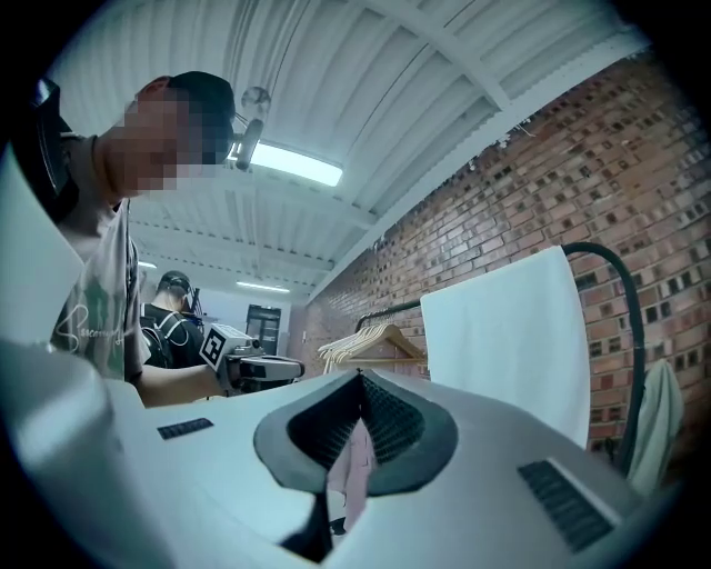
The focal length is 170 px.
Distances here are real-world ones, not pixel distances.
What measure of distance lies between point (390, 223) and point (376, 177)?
504 millimetres

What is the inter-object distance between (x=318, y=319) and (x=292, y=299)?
1.35 meters

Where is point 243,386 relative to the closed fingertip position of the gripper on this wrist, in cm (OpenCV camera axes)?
(-19.0, 11.5, 12.2)

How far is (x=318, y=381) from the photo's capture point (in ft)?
0.30

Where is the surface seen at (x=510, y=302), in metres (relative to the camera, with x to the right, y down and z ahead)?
(0.339, 0.034, 0.302)

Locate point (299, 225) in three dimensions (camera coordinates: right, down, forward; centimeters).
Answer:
(-84.1, -87.8, 220.2)

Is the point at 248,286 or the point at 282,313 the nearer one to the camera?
the point at 248,286

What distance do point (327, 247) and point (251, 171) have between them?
1.61 metres

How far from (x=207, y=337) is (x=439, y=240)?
46.55 inches

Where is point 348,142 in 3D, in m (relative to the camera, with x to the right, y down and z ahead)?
(-0.094, -1.223, 1.159)

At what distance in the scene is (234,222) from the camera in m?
2.04

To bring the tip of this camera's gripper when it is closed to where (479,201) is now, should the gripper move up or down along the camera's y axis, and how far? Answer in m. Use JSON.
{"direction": "up", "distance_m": 0.541}

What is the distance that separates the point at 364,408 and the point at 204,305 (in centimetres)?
625.1

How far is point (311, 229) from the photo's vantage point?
7.550ft

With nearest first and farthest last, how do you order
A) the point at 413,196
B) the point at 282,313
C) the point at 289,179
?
the point at 413,196, the point at 289,179, the point at 282,313

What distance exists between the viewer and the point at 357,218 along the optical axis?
1.88 meters

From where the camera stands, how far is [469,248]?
81.8 cm

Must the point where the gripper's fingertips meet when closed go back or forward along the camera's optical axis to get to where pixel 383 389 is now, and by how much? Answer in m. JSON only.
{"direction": "back", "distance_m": 0.023}

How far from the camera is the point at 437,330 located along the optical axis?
0.47 m

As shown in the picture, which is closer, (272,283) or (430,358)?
(430,358)

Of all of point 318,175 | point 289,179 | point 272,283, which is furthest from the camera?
point 272,283

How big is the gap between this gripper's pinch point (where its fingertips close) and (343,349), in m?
0.54

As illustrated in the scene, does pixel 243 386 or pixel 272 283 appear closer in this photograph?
pixel 243 386

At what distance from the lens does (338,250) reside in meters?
2.85

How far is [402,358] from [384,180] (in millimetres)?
1620

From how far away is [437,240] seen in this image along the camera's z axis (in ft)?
3.39

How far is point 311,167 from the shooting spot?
99.1cm
